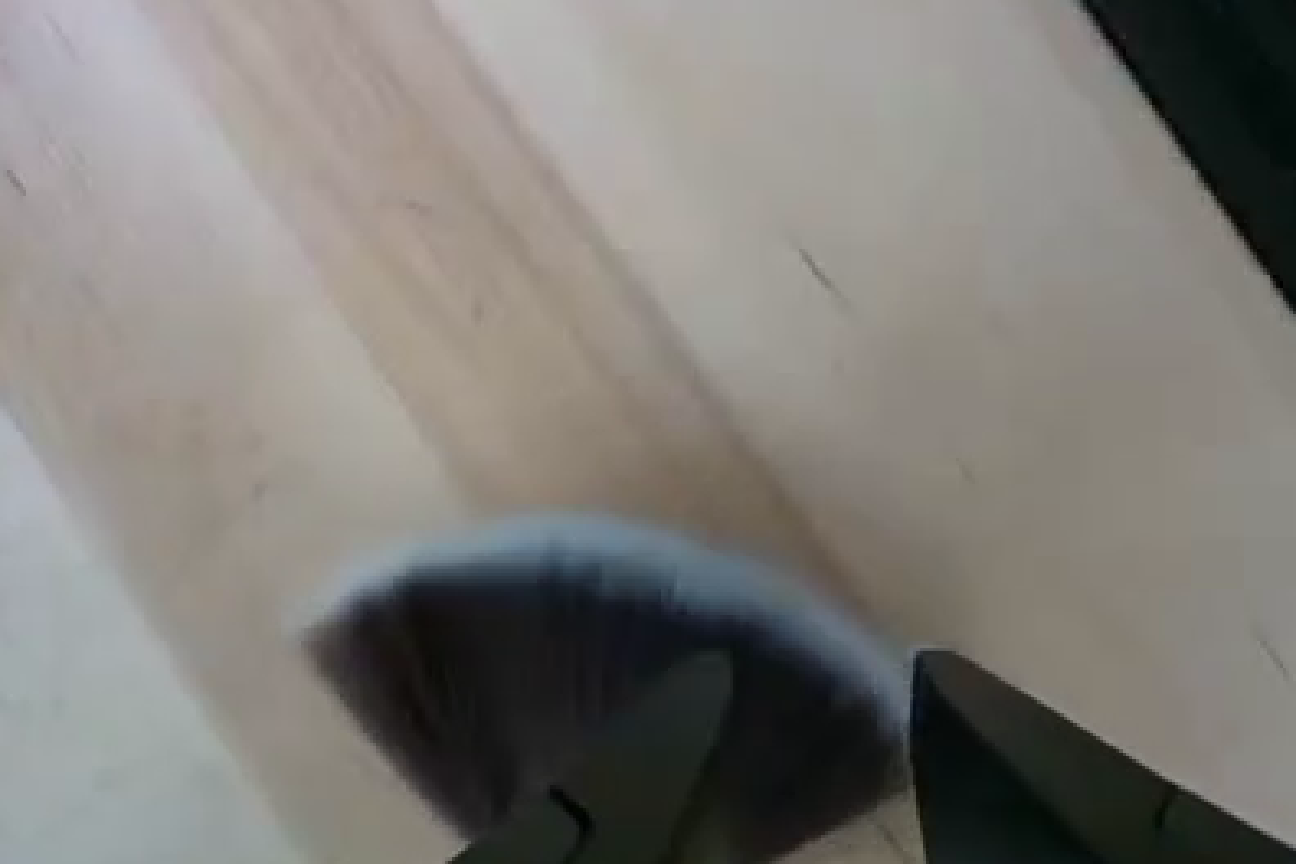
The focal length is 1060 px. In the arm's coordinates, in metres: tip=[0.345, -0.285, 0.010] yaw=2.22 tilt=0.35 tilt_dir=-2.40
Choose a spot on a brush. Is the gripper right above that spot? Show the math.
Brush: pixel (607, 679)
Where the gripper would land: (820, 669)
Error right in the image ~ -0.025 m
Error up in the image ~ -0.002 m
Image right, in the arm's axes = (cos(yaw), sin(yaw)) = (cos(2.22), sin(2.22)) = (-0.605, 0.797)
Image up, in the arm's axes = (-sin(yaw), cos(yaw)) = (-0.797, -0.605)
Move = error right * image right + error up * image up = -0.025 * (-0.605, 0.797) + (-0.002) * (-0.797, -0.605) = (0.017, -0.019) m
New position = tip + move = (0.345, -0.285) + (0.017, -0.019) = (0.362, -0.304) m
Distance to move = sqrt(0.017**2 + (-0.019)**2) = 0.025 m
Lined up (within 0.02 m)? 0.025 >= 0.02, so no
